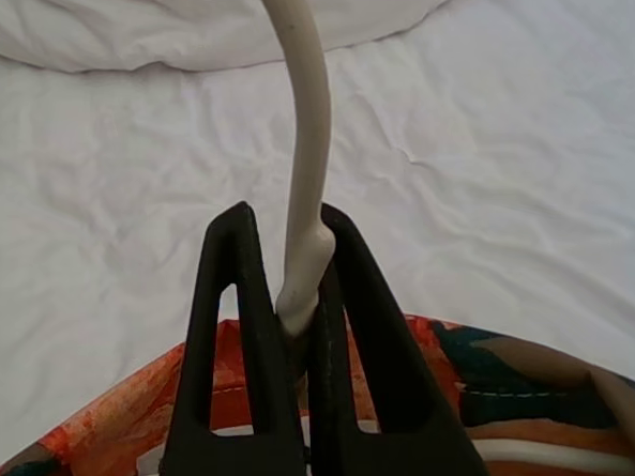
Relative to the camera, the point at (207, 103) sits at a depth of 0.77 meters.
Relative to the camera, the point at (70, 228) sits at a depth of 0.64 meters.
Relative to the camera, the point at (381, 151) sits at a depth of 0.70 meters.
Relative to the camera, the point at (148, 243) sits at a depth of 0.62 meters.
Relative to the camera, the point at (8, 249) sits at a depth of 0.61 meters.
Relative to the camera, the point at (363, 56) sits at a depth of 0.83 meters.
